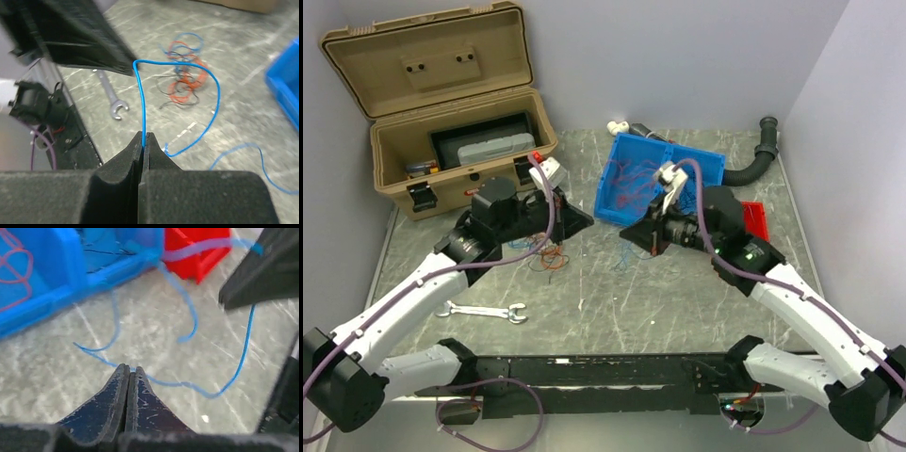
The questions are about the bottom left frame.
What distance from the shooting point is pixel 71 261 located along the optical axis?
379mm

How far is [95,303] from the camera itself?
470mm

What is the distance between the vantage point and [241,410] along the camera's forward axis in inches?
18.80

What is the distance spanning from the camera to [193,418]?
445 mm

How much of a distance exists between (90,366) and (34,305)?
0.109 metres

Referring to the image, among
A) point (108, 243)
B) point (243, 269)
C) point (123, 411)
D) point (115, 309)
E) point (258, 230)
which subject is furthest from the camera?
point (258, 230)

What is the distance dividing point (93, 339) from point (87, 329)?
0.016 m

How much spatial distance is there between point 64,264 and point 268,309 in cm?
38.6

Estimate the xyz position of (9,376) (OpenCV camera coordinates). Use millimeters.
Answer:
(-170, 44, 385)

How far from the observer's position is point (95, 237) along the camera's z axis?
0.515 metres

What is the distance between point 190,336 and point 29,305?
247mm

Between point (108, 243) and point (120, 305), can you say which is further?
point (108, 243)

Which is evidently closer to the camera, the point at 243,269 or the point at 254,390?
the point at 243,269

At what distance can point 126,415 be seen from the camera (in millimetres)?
89

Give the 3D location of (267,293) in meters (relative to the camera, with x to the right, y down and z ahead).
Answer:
(0.071, -0.028, 0.193)

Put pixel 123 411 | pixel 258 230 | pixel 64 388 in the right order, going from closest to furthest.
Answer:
1. pixel 123 411
2. pixel 64 388
3. pixel 258 230

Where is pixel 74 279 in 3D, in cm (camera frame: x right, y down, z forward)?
(-9.3, -7.5, 39.4)

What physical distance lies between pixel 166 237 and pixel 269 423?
32.5 cm

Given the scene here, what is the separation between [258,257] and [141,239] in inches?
13.10

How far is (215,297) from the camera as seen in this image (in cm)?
55.9

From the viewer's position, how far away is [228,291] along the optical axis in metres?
0.192

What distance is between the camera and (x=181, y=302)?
20.73 inches

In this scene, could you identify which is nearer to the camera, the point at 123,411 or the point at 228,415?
the point at 123,411
